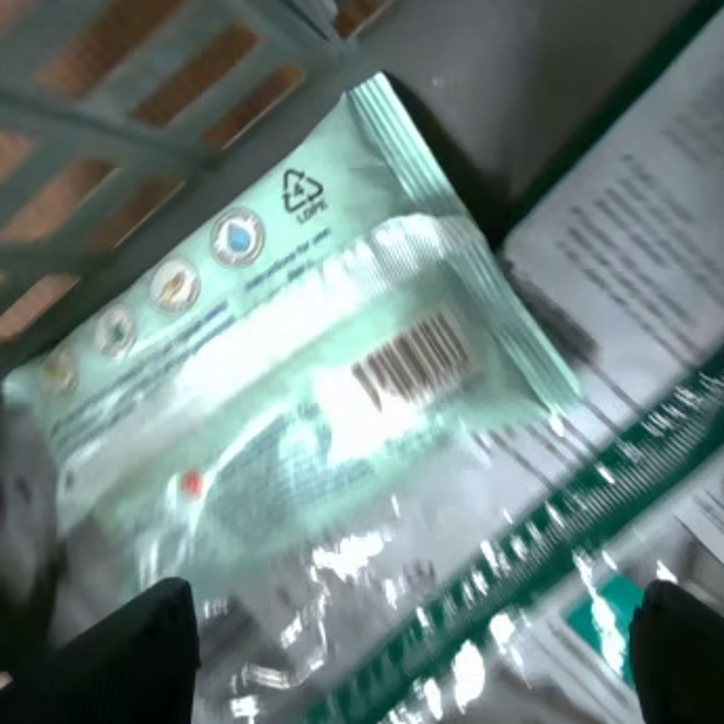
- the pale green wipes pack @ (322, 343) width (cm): 8
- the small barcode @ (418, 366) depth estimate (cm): 15
